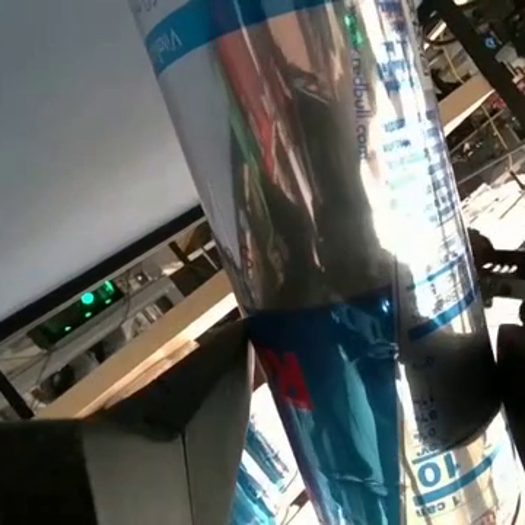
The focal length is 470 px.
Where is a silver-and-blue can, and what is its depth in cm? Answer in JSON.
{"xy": [295, 82], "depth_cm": 7.7}
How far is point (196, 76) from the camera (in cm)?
8.0
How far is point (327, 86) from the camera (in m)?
0.078
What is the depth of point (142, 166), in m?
0.430
